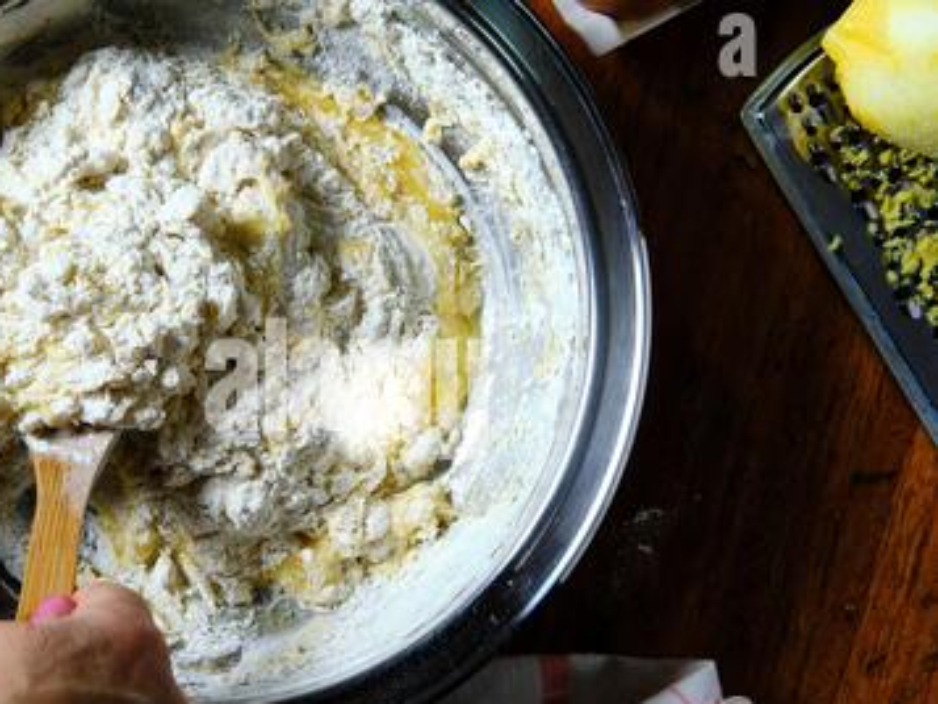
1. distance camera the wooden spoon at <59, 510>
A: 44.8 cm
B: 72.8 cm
B
